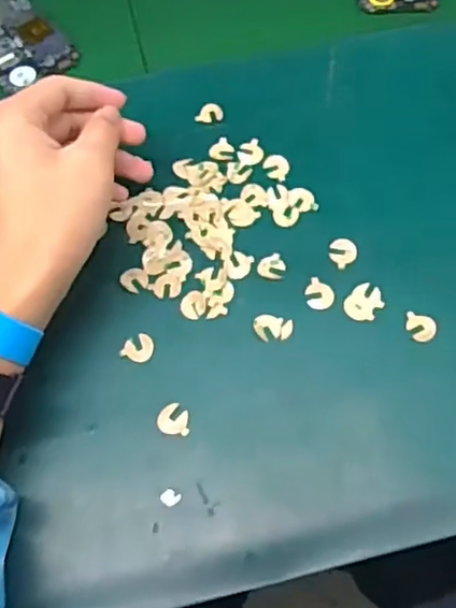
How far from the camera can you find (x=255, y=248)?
44.7 cm

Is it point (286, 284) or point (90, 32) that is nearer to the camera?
point (286, 284)

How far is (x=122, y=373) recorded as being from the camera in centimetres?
41.9

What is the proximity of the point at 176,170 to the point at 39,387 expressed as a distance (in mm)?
172

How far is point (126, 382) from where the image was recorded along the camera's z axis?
41.6cm

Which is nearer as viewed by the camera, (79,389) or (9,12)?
(79,389)

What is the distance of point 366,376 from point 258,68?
25.9 centimetres

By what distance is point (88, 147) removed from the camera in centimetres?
37.3

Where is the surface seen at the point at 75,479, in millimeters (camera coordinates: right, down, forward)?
(-86, 98, 396)

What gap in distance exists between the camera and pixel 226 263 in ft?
1.450

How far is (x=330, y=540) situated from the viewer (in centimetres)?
38.0

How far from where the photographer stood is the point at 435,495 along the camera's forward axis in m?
0.379

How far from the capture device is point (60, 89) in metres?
0.395

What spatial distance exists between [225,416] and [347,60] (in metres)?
0.292

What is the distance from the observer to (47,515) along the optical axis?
0.388 metres

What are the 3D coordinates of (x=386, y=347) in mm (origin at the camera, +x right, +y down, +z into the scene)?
(98, 26, 421)

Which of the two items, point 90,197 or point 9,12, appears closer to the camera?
point 90,197

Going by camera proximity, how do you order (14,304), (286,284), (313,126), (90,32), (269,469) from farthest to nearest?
(90,32)
(313,126)
(286,284)
(269,469)
(14,304)

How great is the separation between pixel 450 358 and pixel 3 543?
0.884 ft

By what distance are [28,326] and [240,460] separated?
141 millimetres

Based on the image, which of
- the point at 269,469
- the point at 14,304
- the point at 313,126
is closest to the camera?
the point at 14,304

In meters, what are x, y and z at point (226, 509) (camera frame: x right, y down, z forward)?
(-0.001, 0.113, 0.388)
